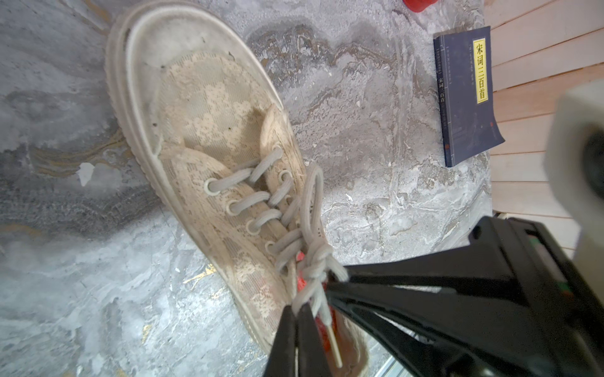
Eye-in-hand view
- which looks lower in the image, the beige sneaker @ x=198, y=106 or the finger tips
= the finger tips
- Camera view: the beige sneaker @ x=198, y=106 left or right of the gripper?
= left
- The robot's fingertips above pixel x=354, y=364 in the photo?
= yes
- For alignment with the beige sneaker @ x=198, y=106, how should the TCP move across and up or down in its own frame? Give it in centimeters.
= left by 5.4, then up by 7.5
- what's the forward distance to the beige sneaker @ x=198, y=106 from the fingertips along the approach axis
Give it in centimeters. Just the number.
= 6.2
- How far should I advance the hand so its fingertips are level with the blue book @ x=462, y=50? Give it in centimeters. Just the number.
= 31.6
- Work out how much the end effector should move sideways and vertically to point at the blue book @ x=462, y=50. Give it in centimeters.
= right by 25.4, then up by 12.5
